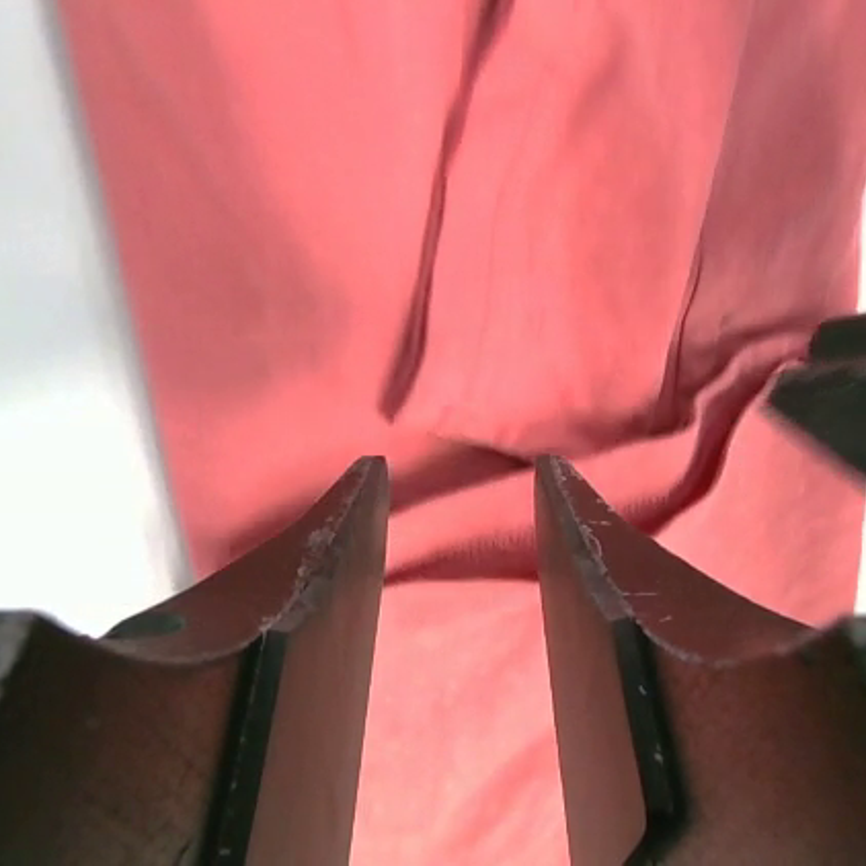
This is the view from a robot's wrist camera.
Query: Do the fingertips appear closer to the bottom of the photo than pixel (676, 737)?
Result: No.
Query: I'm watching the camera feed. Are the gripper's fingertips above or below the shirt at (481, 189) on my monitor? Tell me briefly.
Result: The gripper's fingertips appear below the shirt at (481, 189) in the image.
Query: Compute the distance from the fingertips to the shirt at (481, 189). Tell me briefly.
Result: 8.2 cm away.
